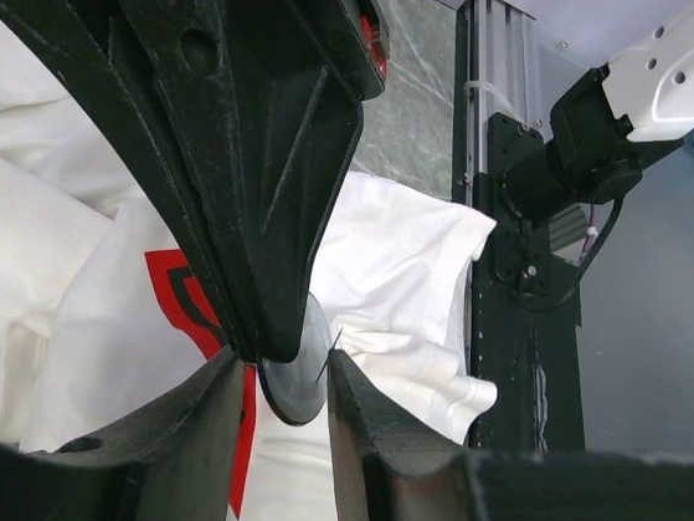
end effector tip to the white cloth at (9, 177) distance ... 8.9 inches.
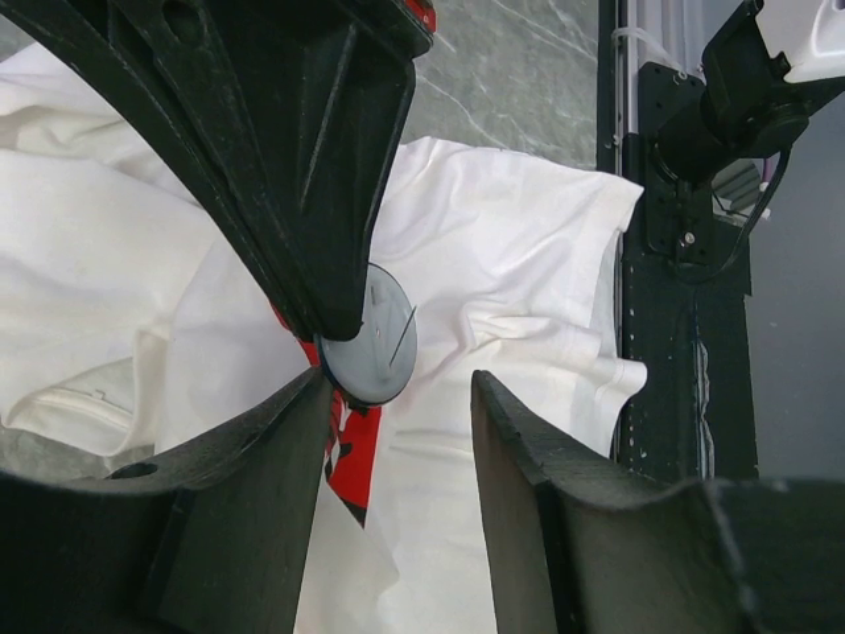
end effector tip to the white cloth at (141, 336) distance ... 7.9 inches.
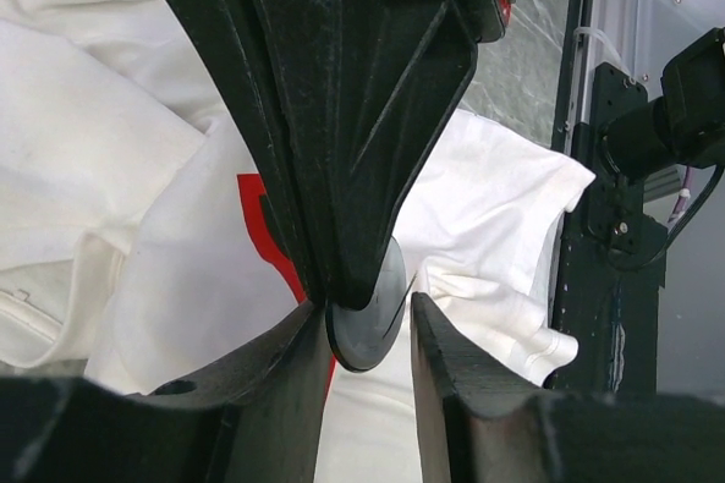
end effector tip to the white cloth at (490, 196) distance ... 10.3 inches.
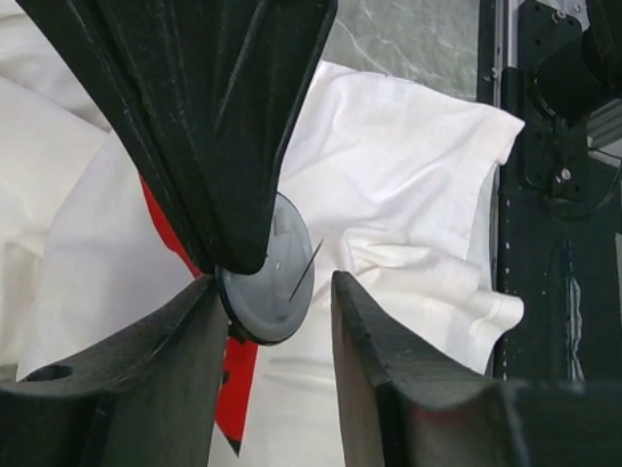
end effector tip to the white cloth at (19, 249) distance ... 7.3 inches.
